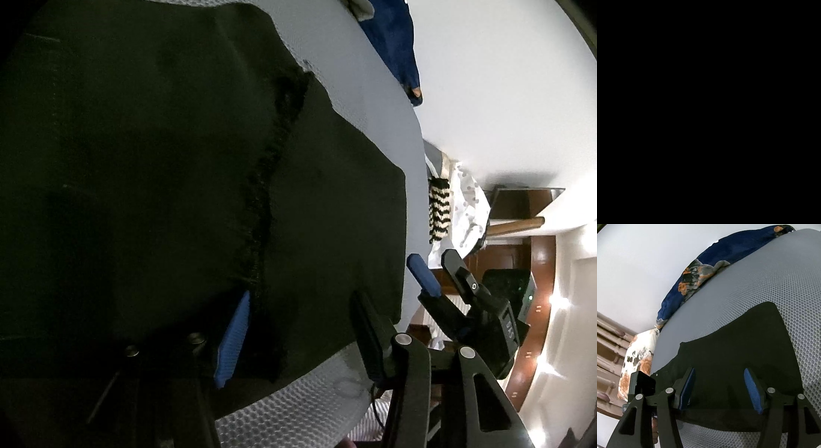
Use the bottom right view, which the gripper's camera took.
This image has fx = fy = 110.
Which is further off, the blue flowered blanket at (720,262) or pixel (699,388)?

The blue flowered blanket at (720,262)

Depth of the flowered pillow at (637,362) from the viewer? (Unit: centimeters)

65.0 cm

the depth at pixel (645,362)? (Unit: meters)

0.634 m

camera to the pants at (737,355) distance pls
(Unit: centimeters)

18.8 cm

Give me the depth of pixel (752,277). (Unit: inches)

10.1 in

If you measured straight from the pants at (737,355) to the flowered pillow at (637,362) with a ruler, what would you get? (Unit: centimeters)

75.6 cm

